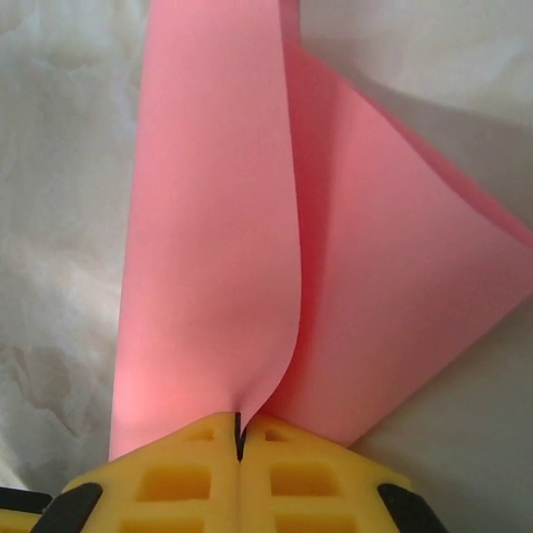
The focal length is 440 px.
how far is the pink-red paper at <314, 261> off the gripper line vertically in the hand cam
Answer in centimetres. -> up by 4.2
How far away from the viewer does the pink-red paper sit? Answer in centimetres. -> 7.4
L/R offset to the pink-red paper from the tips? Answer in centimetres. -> right by 1.2
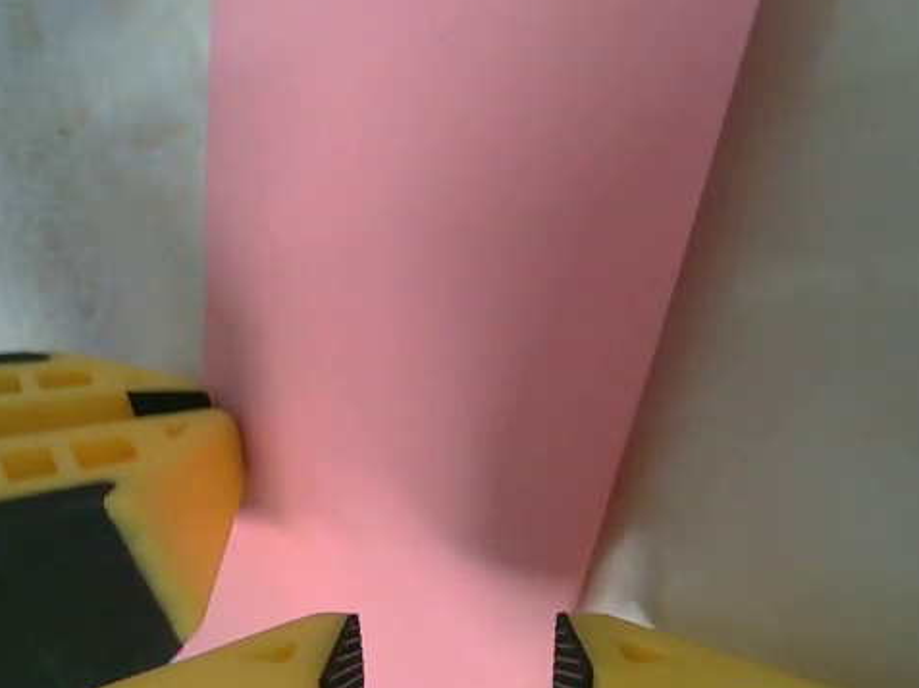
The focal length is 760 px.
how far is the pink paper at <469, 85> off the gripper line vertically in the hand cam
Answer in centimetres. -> up by 6.2
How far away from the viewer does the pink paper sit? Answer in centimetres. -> 10.2
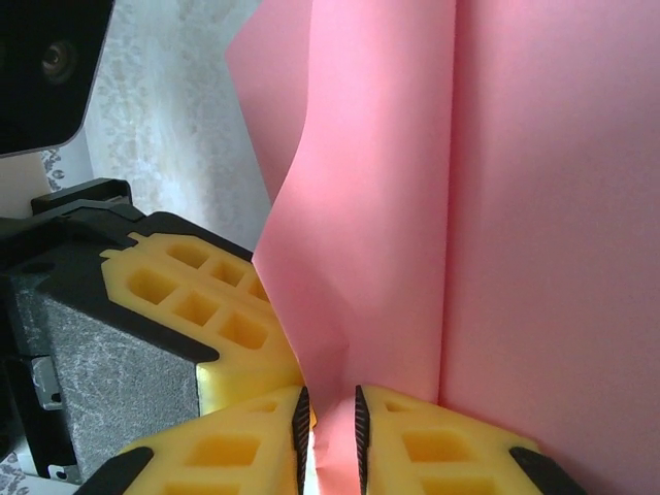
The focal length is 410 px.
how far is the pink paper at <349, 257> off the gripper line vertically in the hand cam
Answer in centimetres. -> up by 3.7
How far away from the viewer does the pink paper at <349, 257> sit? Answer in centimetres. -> 8.0
